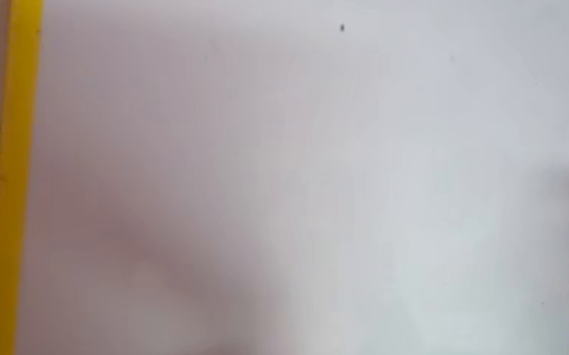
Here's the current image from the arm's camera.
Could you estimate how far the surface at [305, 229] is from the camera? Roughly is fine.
Roughly 13 cm
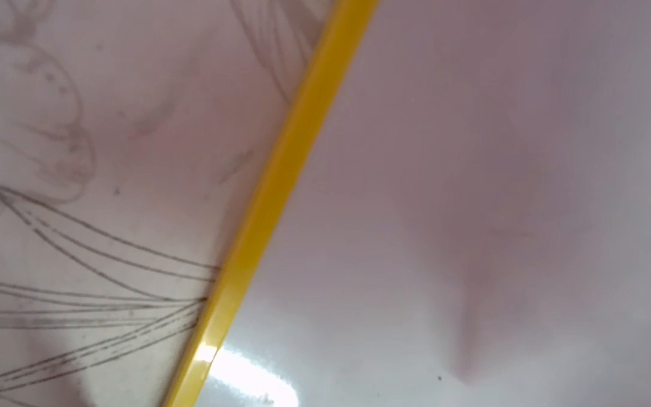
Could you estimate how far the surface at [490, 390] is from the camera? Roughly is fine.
Roughly 12 cm
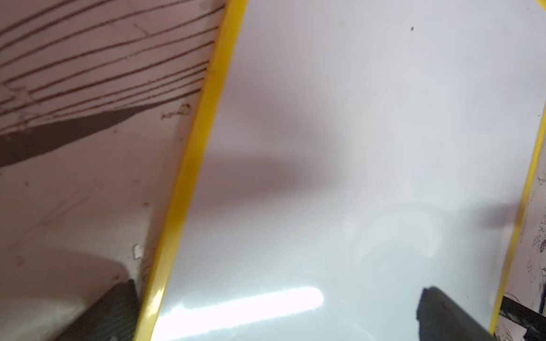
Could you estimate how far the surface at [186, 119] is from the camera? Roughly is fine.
Roughly 10 cm
